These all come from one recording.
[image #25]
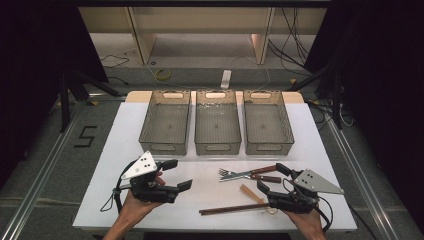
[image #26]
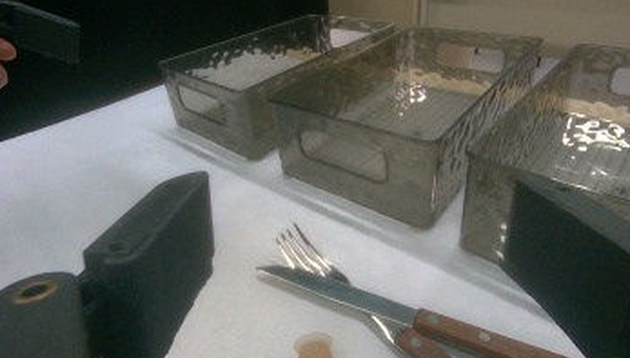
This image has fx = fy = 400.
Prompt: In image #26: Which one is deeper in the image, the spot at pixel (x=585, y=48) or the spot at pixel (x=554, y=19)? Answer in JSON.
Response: {"answer": "spot at pixel (x=554, y=19)"}

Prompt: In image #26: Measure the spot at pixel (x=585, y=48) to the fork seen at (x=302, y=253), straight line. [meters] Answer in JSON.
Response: {"answer_m": 0.344}

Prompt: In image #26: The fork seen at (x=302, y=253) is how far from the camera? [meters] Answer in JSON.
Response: {"answer_m": 0.286}

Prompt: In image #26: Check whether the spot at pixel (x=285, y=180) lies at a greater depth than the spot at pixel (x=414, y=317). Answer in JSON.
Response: {"answer": true}

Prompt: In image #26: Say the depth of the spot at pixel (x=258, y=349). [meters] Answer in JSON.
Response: {"answer_m": 0.226}

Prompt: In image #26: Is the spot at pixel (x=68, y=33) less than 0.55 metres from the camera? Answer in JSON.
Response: {"answer": true}

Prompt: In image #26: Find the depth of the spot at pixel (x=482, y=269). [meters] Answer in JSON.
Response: {"answer_m": 0.258}

